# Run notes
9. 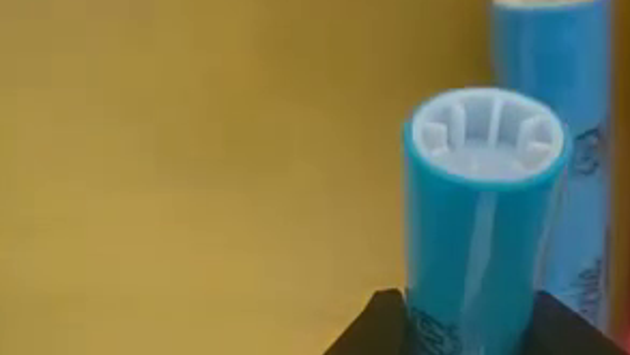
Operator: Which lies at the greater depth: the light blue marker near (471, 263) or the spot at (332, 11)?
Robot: The farther one is the spot at (332, 11).
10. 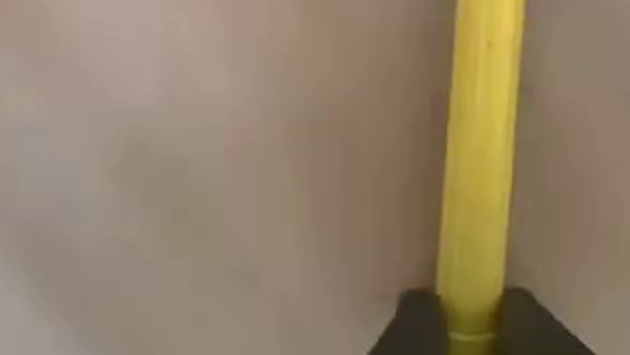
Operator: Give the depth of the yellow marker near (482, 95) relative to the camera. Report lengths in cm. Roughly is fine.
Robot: The yellow marker near (482, 95) sits about 9 centimetres away.
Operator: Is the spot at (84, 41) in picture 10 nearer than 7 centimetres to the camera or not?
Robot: no
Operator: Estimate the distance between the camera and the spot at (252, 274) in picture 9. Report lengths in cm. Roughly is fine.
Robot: Approximately 15 centimetres.
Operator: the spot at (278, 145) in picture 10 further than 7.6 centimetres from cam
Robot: yes
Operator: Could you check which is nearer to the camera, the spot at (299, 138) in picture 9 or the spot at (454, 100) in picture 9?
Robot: The spot at (454, 100) in picture 9 is in front.
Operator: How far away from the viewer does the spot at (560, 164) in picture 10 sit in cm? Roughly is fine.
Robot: Approximately 10 centimetres.
